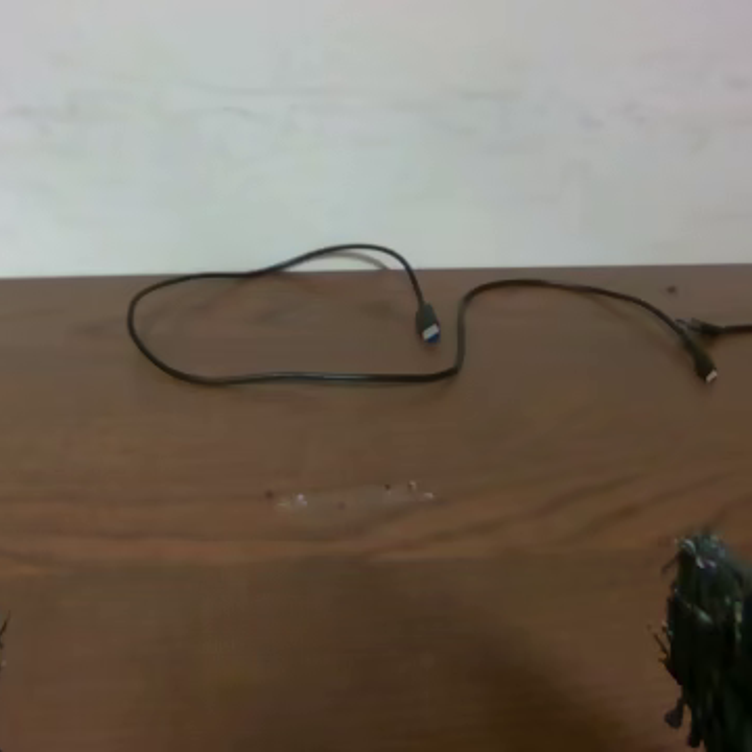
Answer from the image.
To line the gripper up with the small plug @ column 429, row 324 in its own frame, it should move 8 cm to the right and 11 cm down.
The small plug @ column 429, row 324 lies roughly 43 cm from the fingertips.
